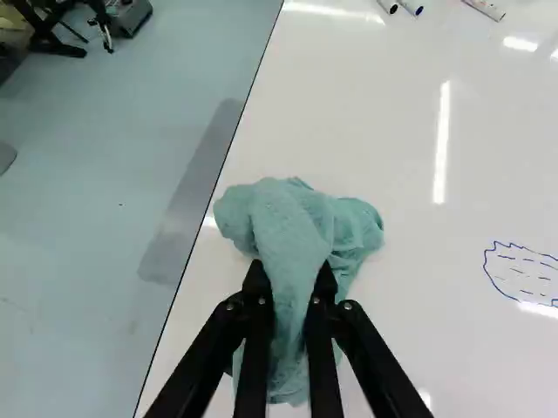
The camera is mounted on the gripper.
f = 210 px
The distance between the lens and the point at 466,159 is 11 inches.
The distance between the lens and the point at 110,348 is 36 inches.
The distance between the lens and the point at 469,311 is 9 inches.
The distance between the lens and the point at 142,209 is 44 inches.
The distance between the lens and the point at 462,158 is 11 inches.
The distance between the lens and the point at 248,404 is 3 inches.
